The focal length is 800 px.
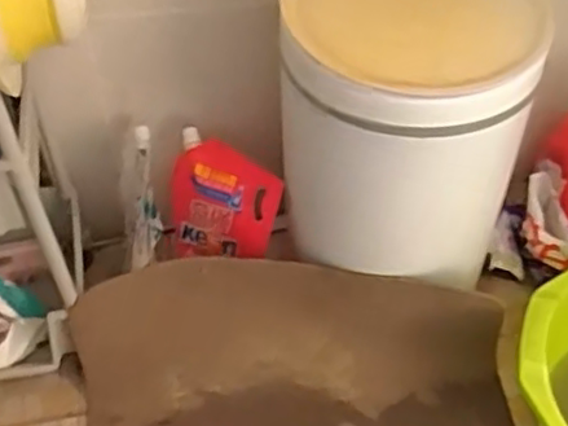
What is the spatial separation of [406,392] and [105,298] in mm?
414

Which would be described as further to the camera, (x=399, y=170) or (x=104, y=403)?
(x=104, y=403)

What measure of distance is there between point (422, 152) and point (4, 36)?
429 mm

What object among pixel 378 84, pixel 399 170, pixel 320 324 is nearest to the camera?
pixel 378 84

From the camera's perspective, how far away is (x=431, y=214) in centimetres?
95.7

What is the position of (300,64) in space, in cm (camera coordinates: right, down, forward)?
(1.7, -14.2, 76.3)

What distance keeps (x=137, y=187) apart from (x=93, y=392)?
275 mm

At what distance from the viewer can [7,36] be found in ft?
2.243

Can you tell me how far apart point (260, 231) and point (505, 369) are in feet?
1.276

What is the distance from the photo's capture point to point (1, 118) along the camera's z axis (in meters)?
0.737

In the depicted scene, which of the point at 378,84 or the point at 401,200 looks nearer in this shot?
the point at 378,84

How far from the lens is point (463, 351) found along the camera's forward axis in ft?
3.237

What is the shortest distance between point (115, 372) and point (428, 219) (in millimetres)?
431

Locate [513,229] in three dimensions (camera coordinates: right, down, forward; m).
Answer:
(0.325, 0.024, 1.107)

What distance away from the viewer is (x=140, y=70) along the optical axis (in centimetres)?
101.2

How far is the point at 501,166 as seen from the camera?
83.6 centimetres

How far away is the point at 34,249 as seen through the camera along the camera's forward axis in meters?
1.087

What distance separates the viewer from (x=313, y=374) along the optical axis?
106.7cm

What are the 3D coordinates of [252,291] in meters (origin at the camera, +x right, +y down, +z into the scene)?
(-0.037, 0.098, 0.999)

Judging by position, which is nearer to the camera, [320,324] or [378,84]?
[378,84]

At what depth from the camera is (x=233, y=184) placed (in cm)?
99.1

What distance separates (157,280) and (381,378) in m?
0.327

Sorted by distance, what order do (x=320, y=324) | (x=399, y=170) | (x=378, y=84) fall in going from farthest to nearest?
(x=320, y=324) → (x=399, y=170) → (x=378, y=84)
